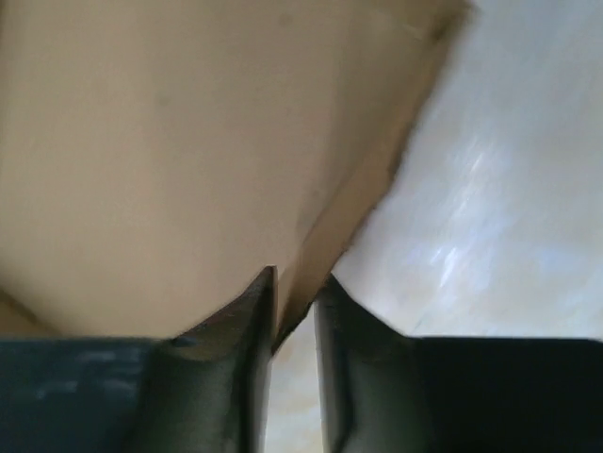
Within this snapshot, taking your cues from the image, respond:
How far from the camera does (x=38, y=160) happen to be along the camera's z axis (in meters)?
0.201

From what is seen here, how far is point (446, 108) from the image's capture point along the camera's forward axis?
0.145 metres

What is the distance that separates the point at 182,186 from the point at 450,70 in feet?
0.433

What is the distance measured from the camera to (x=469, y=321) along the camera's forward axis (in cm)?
17.5

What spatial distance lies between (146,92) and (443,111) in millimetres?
133

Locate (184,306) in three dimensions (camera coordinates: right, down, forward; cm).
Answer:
(-6.8, 4.4, 21.2)

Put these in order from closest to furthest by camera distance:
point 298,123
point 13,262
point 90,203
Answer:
point 298,123 < point 90,203 < point 13,262

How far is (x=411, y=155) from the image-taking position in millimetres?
154

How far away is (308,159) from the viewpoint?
0.539 feet

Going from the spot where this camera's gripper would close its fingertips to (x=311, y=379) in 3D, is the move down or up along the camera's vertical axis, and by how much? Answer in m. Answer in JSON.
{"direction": "down", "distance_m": 0.065}

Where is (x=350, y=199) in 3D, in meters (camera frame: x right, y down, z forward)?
(0.022, -0.013, 0.167)

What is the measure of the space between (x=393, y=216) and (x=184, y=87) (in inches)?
4.36

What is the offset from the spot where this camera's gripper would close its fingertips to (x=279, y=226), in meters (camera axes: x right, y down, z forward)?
(-0.007, -0.021, 0.031)

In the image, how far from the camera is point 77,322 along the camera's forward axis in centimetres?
23.7

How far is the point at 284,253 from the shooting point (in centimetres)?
18.5

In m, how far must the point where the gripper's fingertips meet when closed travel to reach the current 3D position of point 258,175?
0.054

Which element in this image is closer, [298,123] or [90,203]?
[298,123]

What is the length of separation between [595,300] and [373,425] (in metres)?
0.152

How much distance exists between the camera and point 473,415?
0.108 feet

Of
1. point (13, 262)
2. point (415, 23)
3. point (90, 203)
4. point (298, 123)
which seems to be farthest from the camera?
point (13, 262)

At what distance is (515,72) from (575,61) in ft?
0.063

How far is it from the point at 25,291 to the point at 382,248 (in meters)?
0.230

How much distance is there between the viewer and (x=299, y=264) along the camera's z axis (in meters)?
0.185

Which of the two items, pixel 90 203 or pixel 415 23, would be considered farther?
pixel 90 203

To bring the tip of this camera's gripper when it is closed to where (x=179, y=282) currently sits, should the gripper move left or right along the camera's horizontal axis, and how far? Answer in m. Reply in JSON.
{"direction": "left", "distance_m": 0.065}

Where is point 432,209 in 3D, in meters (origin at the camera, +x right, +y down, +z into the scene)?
(0.057, -0.008, 0.161)
